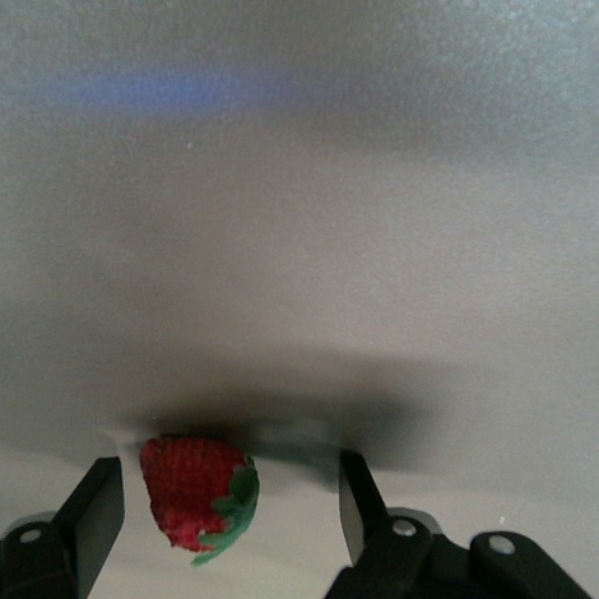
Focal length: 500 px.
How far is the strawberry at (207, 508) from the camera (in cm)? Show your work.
Physical size ~ 3.3 cm
Edges: (190, 436), (218, 553)
Apparent size = sqrt((218 - 190)**2 + (553 - 436)**2) = 120 px
Distance from the camera = focal length * physical size / apparent size = 500 * 3.3 / 120 = 13.8 cm
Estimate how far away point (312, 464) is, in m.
0.154
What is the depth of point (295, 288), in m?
0.119
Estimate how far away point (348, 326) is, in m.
0.124
